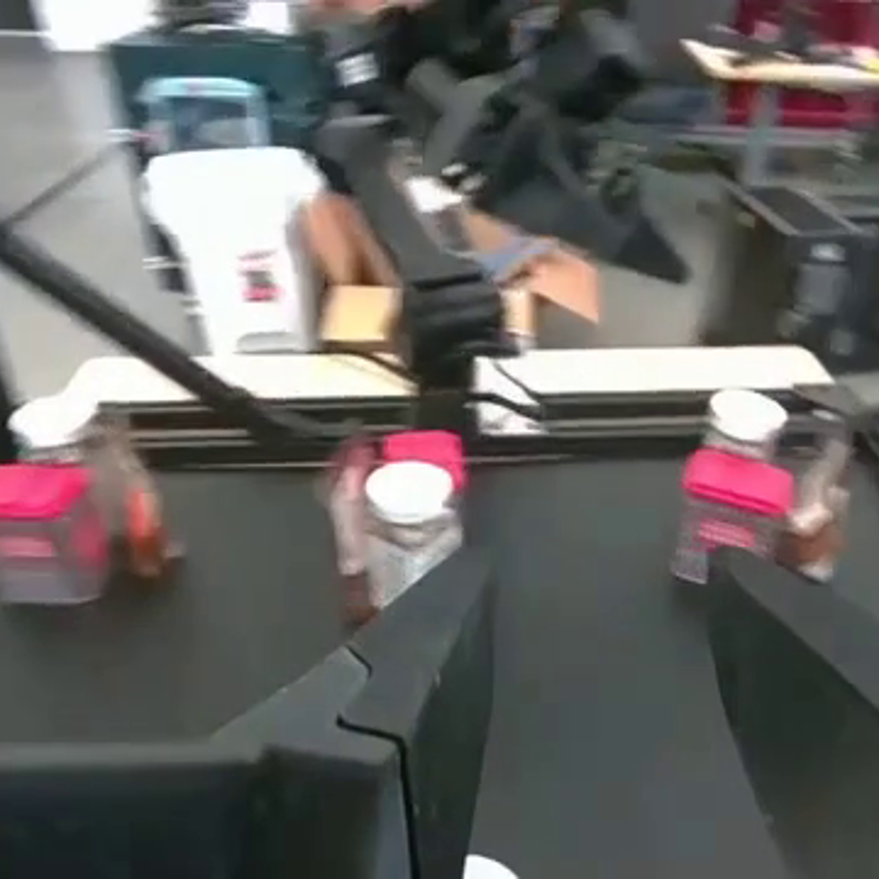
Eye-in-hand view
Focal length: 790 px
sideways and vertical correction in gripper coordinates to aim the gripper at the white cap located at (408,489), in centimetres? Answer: left 7.9 cm, down 13.3 cm
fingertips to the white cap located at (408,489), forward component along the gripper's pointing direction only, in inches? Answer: 13.0 in
